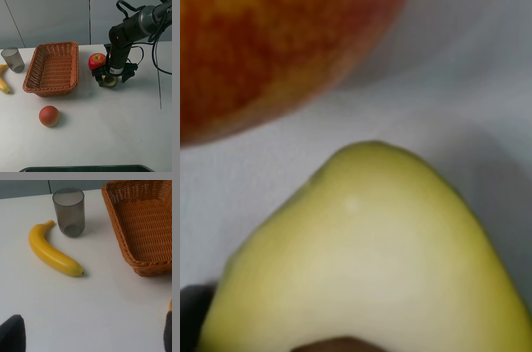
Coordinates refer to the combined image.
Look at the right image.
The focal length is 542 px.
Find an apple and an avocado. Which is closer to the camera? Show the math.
Apple: pixel (237, 25), depth ≈ 4.7 cm
Avocado: pixel (383, 277), depth ≈ 9.2 cm
Comparison: 4.7 < 9.2
Answer: apple
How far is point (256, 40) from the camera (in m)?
0.049
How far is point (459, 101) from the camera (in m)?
0.121
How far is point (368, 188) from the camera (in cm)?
9.1
